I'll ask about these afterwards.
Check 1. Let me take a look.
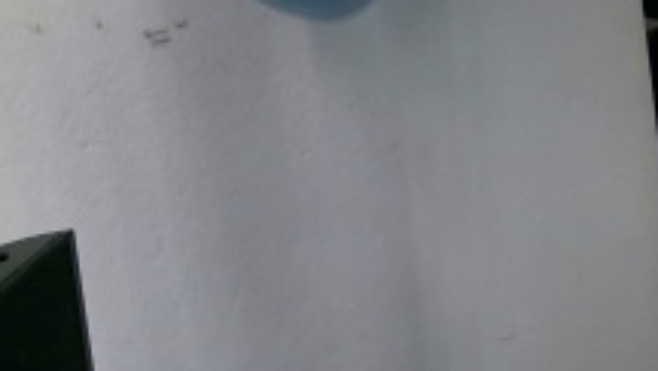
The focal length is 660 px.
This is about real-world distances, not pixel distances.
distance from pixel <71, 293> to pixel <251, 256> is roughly 0.150 m
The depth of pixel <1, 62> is 0.240 m.
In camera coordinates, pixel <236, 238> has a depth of 0.242 m.
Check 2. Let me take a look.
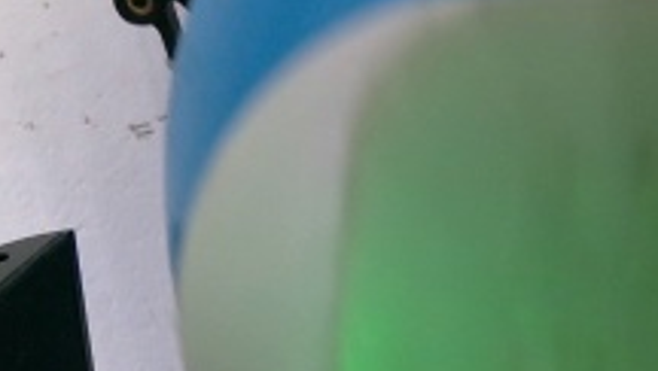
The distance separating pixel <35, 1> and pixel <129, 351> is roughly 0.139 m.
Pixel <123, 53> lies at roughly 0.250 m from the camera.
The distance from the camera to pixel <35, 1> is 0.249 m.
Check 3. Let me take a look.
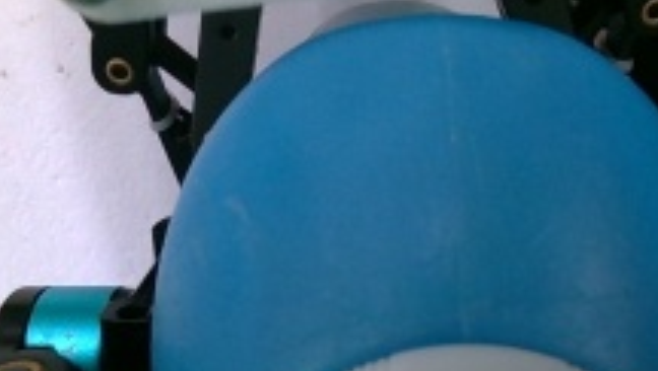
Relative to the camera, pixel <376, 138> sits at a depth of 0.081 m.
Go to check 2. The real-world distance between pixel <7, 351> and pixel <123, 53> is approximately 0.190 m.
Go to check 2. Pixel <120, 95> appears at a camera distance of 0.252 m.
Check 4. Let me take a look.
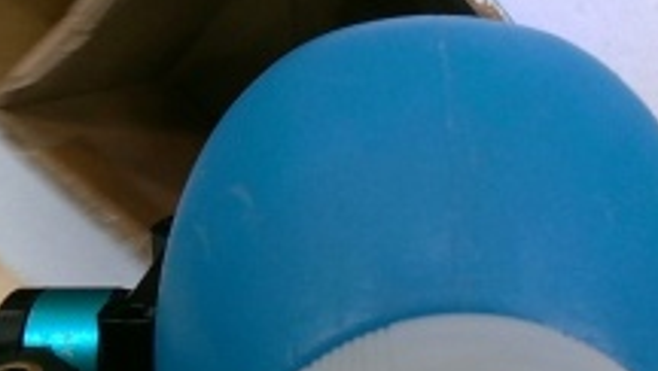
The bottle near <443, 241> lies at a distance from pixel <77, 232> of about 0.290 m.
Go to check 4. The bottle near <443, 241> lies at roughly 0.078 m from the camera.
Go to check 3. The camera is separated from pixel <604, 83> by 0.084 m.
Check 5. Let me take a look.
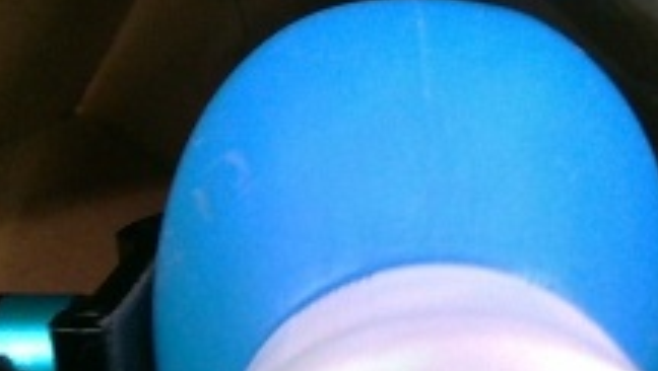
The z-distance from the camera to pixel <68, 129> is 0.200 m.
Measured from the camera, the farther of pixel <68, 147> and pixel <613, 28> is pixel <68, 147>.
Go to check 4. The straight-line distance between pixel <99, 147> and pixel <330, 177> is 0.124 m.
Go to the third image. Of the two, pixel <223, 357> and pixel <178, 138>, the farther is pixel <178, 138>.
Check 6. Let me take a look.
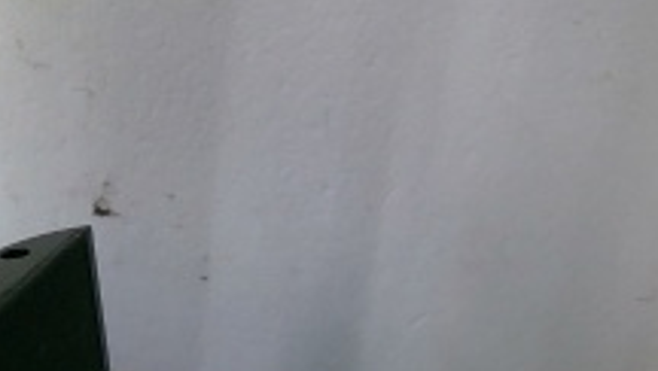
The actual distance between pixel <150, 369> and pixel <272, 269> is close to 0.061 m.
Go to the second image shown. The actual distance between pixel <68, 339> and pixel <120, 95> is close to 0.175 m.
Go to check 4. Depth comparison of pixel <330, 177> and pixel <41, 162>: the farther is pixel <41, 162>.
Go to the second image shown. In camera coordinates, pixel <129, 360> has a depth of 0.265 m.
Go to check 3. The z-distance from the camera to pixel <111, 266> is 0.269 m.
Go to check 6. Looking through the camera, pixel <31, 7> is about 0.218 m away.
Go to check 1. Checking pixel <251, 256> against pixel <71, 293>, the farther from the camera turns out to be pixel <251, 256>.
